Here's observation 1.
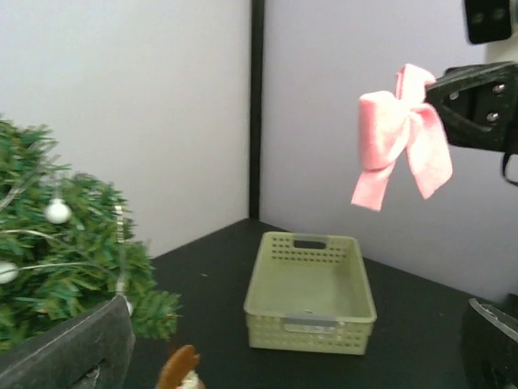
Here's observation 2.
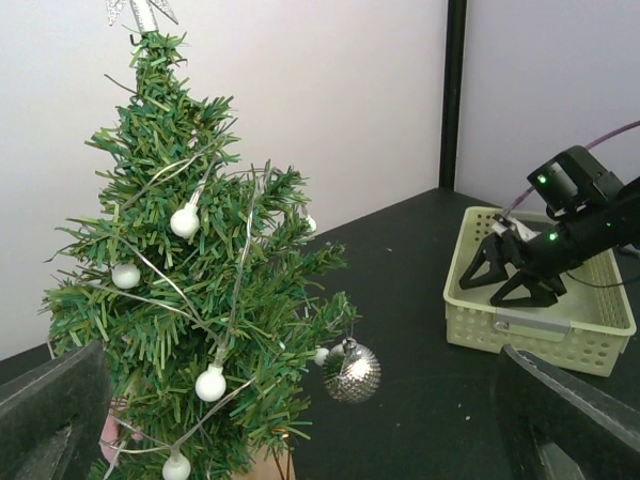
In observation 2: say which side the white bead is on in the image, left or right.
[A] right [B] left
[B]
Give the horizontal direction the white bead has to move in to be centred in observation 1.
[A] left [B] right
[B]
